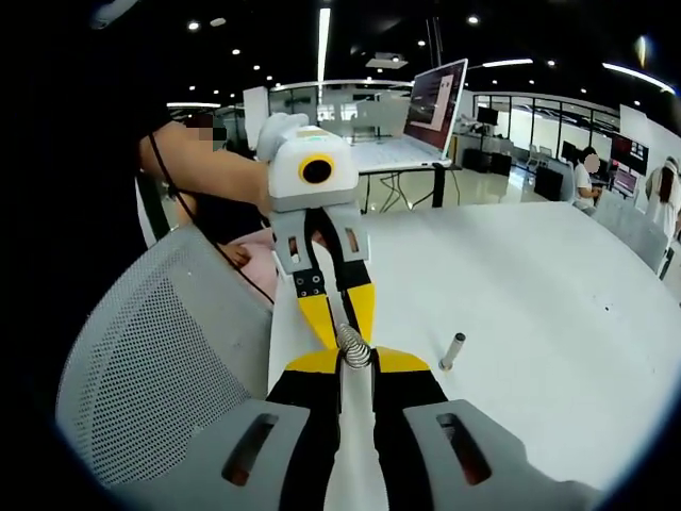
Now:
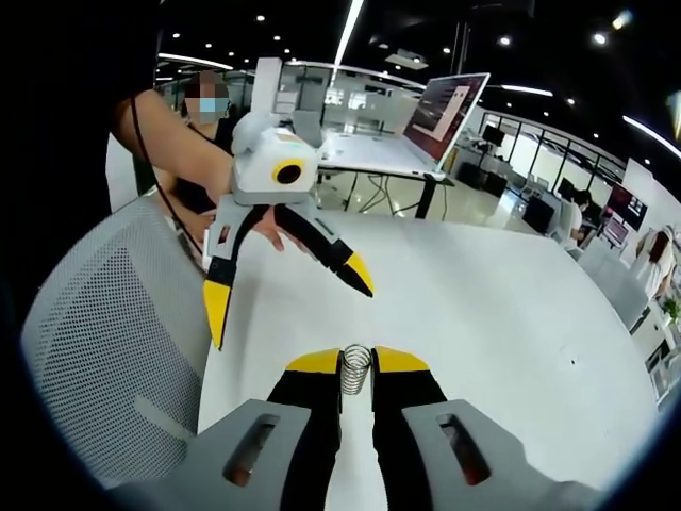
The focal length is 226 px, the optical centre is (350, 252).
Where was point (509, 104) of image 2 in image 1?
[494, 81]
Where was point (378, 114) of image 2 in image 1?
[372, 120]
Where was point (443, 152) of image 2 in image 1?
[444, 141]
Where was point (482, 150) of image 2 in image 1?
[480, 133]
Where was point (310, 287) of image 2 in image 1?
hidden
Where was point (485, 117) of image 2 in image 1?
[475, 100]
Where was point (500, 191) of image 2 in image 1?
[507, 169]
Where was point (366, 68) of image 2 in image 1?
[349, 78]
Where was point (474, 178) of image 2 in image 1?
[479, 162]
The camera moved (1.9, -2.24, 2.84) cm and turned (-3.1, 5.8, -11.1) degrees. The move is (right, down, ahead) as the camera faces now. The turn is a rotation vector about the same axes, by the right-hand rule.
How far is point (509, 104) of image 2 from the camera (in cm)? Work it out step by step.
Same point in image 1: (494, 81)
Lens distortion: too large to triangulate
Estimated depth: about 387.5 cm
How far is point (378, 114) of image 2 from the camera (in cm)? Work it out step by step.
Same point in image 1: (372, 120)
Lens distortion: too large to triangulate
Estimated depth: about 450.4 cm
